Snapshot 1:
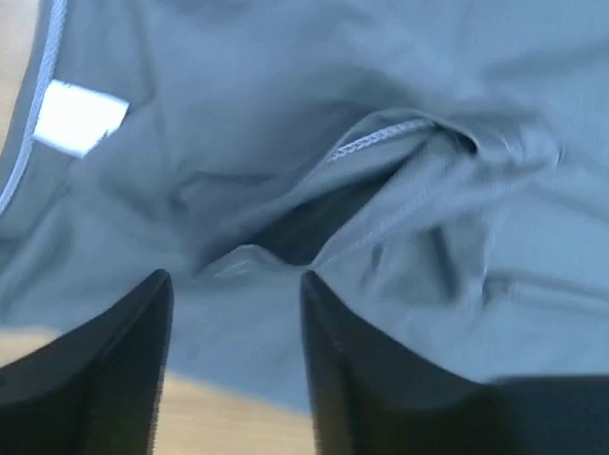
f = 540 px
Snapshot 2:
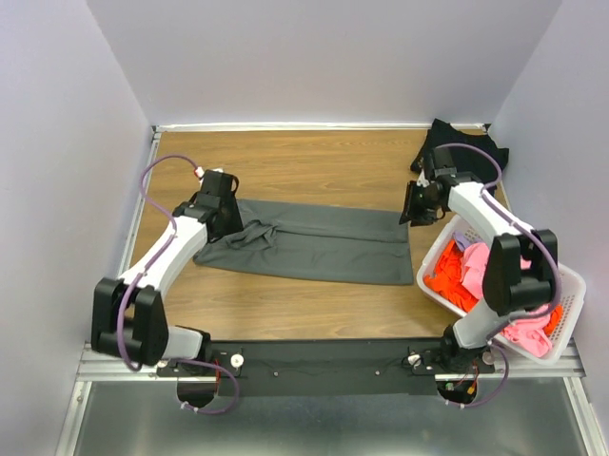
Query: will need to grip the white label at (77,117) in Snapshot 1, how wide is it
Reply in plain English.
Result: It measures about 2.9 cm.
